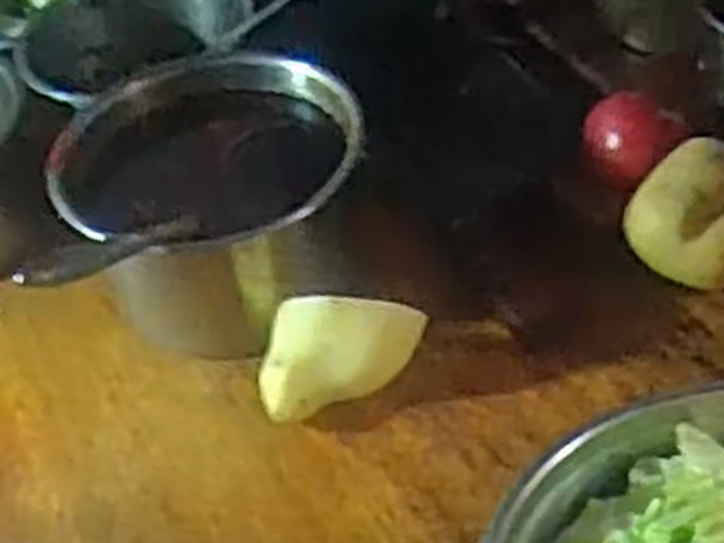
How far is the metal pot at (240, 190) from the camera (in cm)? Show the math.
Edge pixels: (47, 156), (365, 156)
Real size ≈ 18.6 cm
Size in the image = 365 − 47 = 318 px
Focal length ≈ 1240 px
Distance from the camera = focal length × real size ÷ size in the image = 1240 × 18.6 ÷ 318 = 72.5 cm
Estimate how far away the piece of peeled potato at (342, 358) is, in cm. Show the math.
Edge pixels: (262, 357), (412, 356)
Real size ≈ 8.1 cm
Size in the image = √((412 − 262)² + (357 − 356)²) = 150 px
Distance from the camera = focal length × real size ÷ size in the image = 1240 × 8.1 ÷ 150 = 67.0 cm
